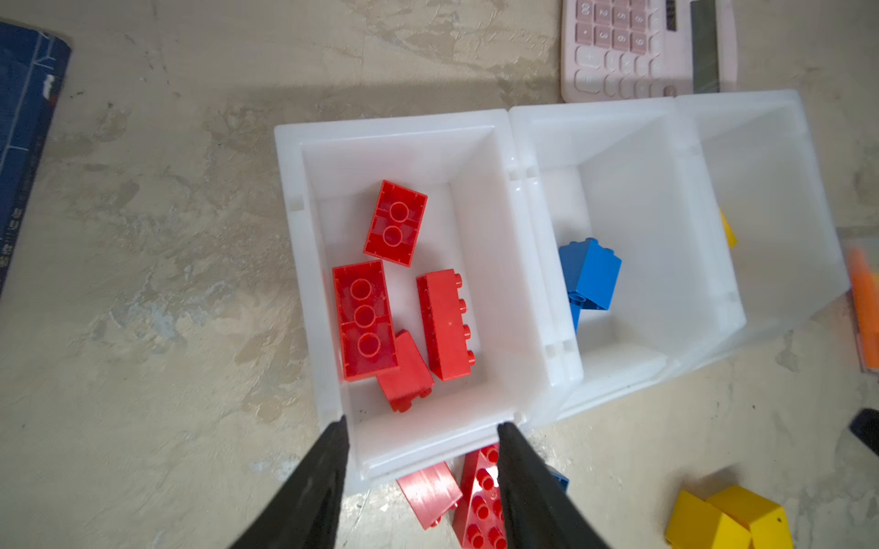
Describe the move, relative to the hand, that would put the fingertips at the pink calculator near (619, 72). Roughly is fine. 0.17 meters to the right, then 0.11 meters up, then 0.25 meters forward
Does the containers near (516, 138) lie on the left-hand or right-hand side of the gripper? right
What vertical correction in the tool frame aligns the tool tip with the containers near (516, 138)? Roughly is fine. 0.07 meters up
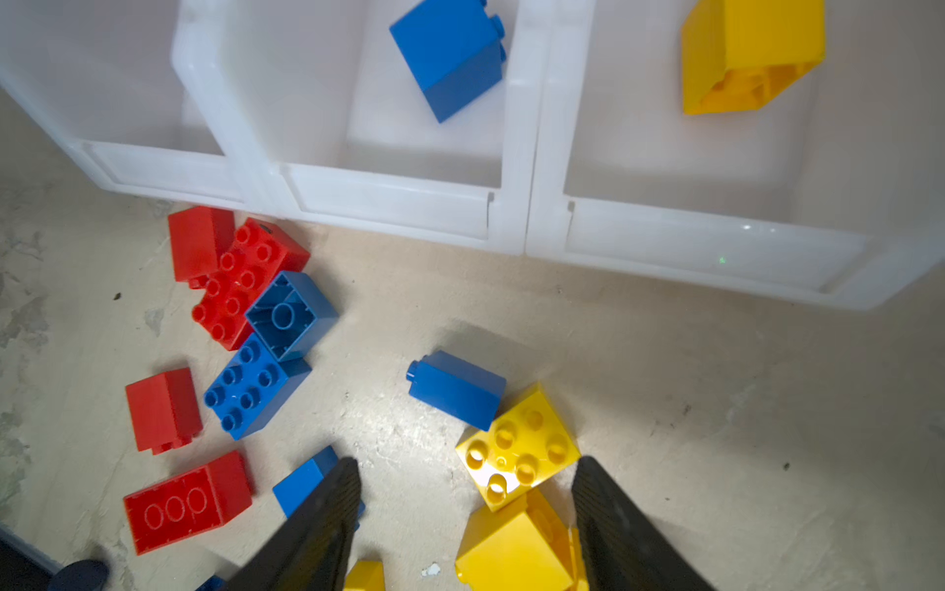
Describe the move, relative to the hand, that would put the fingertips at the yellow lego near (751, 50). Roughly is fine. 0.10 meters to the right, then 0.11 meters up, then 0.08 meters forward
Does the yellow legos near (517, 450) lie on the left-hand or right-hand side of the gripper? right
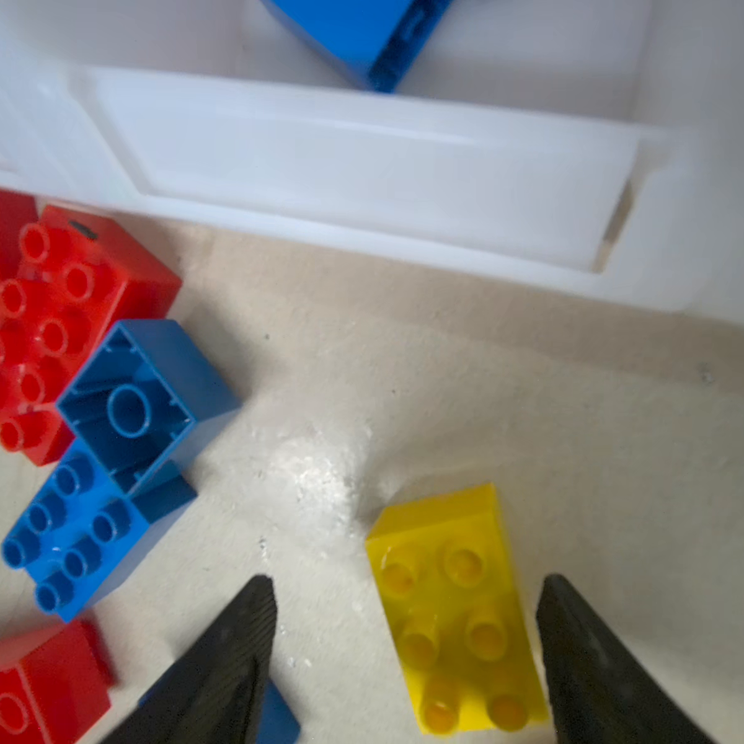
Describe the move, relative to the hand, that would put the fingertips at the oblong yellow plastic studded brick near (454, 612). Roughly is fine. 0.01 meters to the right, then 0.00 meters down, then 0.00 meters back
